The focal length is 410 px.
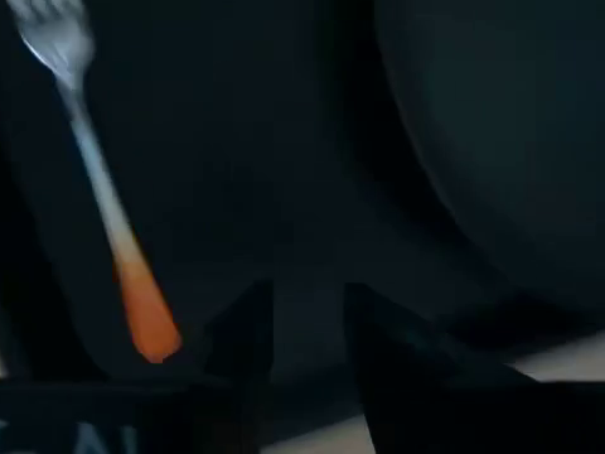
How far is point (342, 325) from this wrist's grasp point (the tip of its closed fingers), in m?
0.08

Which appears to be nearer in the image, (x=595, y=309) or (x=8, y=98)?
(x=8, y=98)

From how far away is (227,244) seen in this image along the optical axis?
0.542 ft

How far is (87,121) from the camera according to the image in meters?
0.15

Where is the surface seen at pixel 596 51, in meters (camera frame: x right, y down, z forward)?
(0.126, -0.076, 0.183)

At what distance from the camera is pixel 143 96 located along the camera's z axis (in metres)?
0.15

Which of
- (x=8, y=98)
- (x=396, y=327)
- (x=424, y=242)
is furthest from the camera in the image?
(x=424, y=242)

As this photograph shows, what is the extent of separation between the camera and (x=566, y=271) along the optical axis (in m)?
0.20

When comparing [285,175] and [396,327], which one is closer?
[396,327]

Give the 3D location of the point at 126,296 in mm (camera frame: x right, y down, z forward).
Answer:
(-71, 28, 159)

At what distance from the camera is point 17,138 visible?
14.1 cm

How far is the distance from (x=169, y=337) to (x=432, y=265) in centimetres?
11.9

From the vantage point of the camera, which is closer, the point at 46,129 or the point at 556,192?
the point at 46,129

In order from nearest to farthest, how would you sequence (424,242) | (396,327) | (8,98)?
(396,327) → (8,98) → (424,242)

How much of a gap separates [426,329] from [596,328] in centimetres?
18.1

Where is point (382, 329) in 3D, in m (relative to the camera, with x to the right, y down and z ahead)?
(0.015, 0.019, 0.077)

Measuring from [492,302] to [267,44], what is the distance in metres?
0.15

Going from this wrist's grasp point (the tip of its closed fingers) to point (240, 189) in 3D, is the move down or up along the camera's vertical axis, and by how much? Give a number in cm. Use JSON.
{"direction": "up", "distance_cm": 3.5}

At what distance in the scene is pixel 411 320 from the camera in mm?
81

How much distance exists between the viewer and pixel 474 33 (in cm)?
16.9

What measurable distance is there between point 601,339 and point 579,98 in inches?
4.71

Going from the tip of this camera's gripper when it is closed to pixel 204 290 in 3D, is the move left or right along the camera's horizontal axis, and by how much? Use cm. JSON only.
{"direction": "left", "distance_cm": 4.4}

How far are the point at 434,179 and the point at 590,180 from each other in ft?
0.25

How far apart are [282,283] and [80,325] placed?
0.08 meters

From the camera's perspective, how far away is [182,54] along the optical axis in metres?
0.15

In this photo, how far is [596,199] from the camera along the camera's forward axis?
195 millimetres

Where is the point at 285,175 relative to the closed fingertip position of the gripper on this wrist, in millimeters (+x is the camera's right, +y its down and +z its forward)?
(-10, -41, 57)
